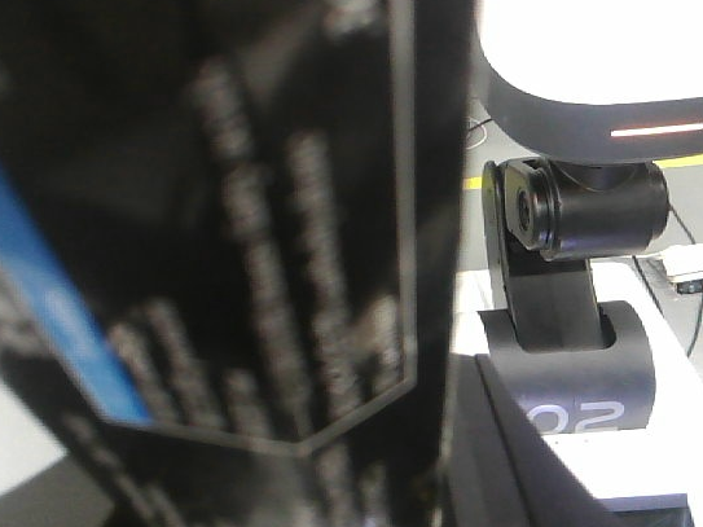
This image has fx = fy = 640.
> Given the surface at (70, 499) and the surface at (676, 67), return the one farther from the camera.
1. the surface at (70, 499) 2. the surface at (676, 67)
2.
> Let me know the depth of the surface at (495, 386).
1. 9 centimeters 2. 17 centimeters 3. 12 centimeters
1.
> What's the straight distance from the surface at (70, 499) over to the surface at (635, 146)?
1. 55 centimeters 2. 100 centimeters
1.
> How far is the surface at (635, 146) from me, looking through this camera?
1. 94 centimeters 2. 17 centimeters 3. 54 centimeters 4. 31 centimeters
3.
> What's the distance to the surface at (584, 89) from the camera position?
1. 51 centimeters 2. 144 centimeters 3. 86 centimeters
1.
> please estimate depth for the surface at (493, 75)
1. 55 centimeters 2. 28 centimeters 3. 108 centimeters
1.
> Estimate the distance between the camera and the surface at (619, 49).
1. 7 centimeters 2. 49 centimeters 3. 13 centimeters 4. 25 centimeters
2.
